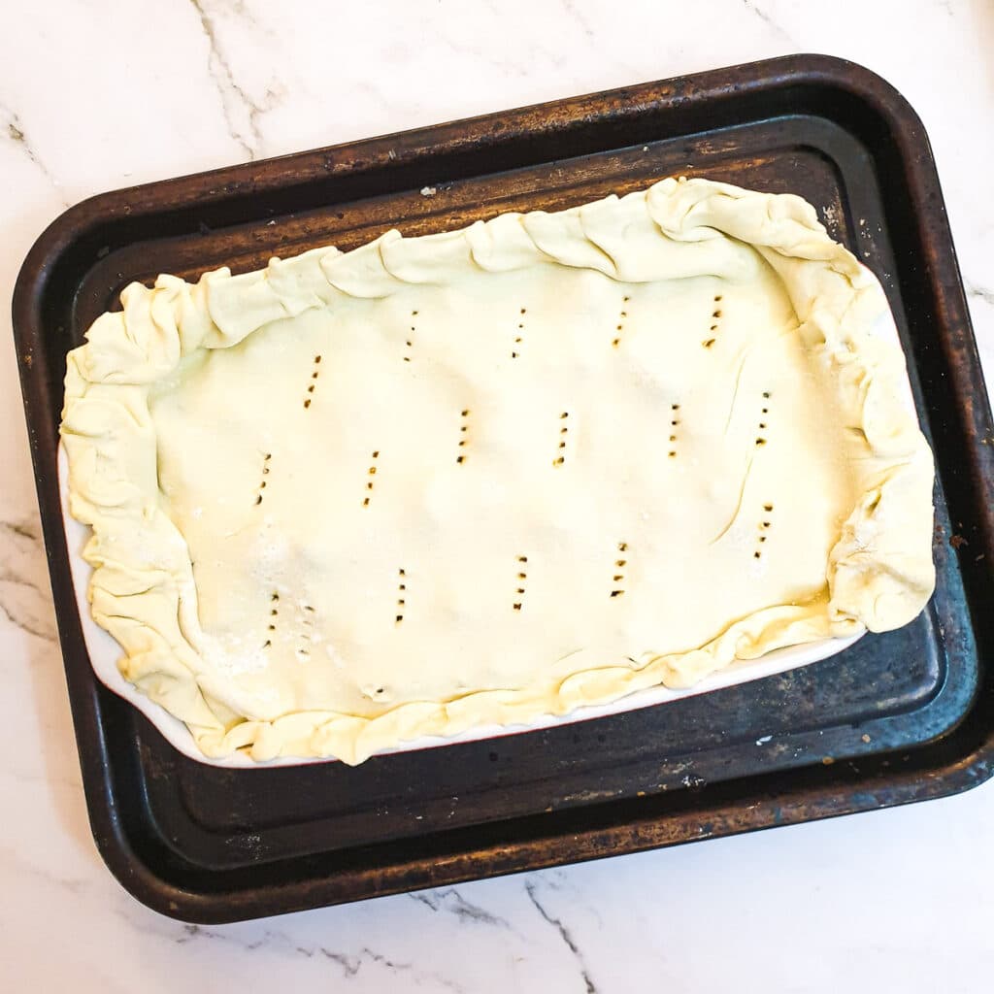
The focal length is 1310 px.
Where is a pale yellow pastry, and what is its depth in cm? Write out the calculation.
Pixel: (497, 472)
Edges: (91, 538), (909, 407)
Size in pixels = √((909 - 91)² + (538 - 407)²) = 828 px
Physical size ≈ 30.0 cm
Distance from the camera = focal length · physical size / size in pixels = 1310 · 30.0 / 828 = 47.5 cm
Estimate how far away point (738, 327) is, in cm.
47.3
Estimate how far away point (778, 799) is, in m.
0.475
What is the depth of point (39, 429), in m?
0.496
